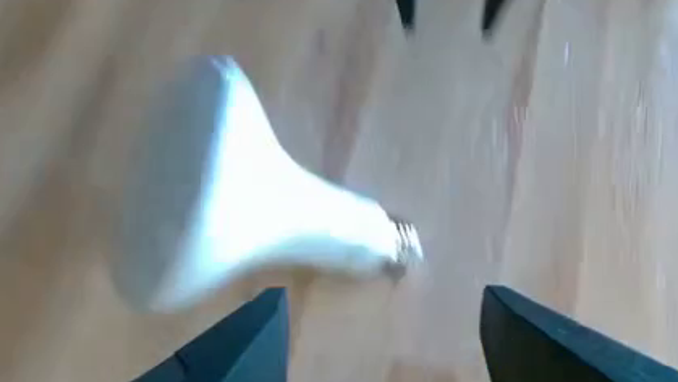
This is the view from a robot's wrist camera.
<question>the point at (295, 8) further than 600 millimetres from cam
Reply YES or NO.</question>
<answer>NO</answer>
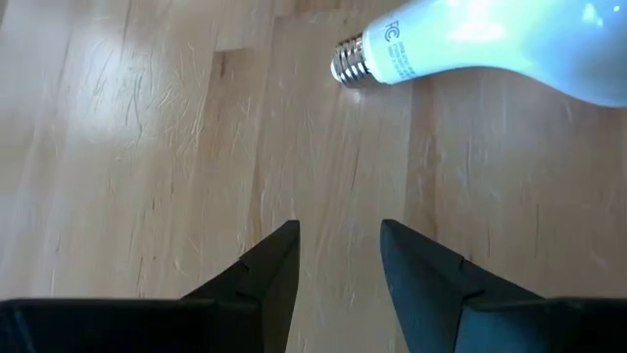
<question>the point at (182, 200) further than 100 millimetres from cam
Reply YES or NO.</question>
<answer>YES</answer>
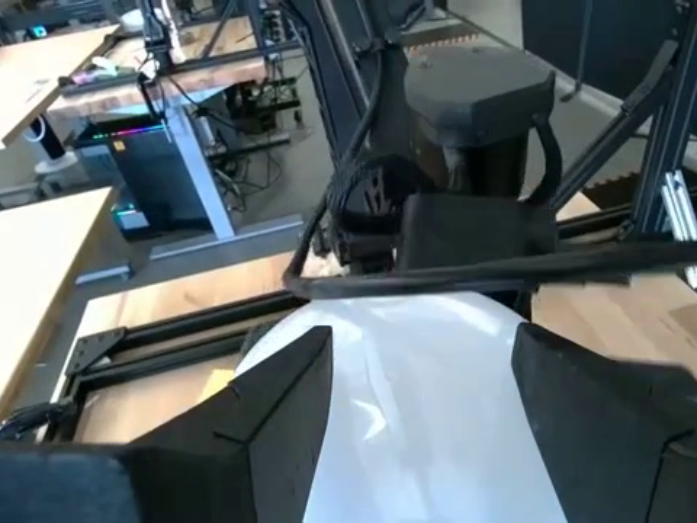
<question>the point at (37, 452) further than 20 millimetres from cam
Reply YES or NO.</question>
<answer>YES</answer>
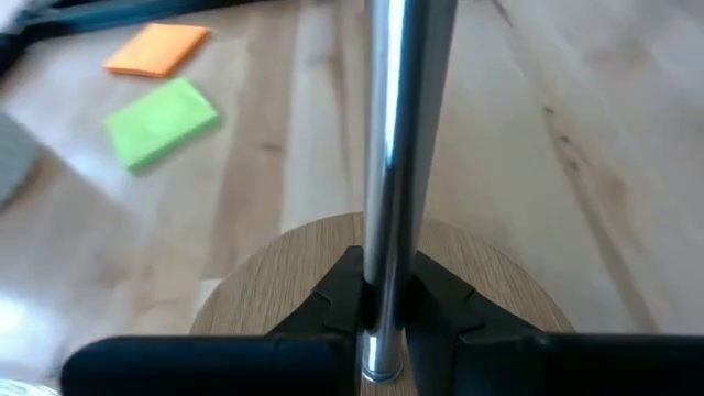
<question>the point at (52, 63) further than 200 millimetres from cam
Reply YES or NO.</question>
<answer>YES</answer>
